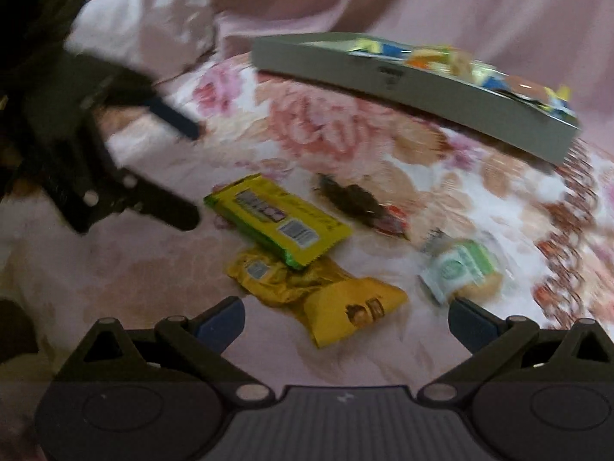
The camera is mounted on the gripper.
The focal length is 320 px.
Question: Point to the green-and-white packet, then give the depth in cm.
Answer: (460, 270), 18.9 cm

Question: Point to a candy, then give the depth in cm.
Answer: (357, 199), 24.8 cm

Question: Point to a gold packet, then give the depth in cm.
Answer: (318, 294), 17.2 cm

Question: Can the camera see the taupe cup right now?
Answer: no

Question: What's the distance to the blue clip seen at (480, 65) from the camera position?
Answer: I don't see any blue clip in this image.

